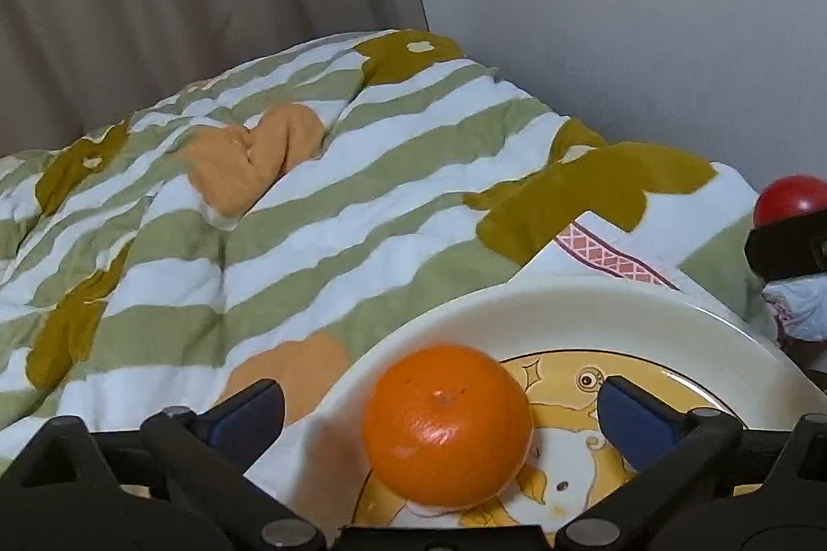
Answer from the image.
Would a person carrying the cream plate near (581,301) over to the orange near (446,426) have to move it toward the right or the left side of the photo?
Options: right | left
left
Does the orange near (446,426) exceed the width that fits between gripper fingers opened to 0.1 m?
Options: No | Yes
No
vertically in the picture, does the cream plate near (581,301) go down or up to reach the orange near (446,426)?
Options: down | up
down
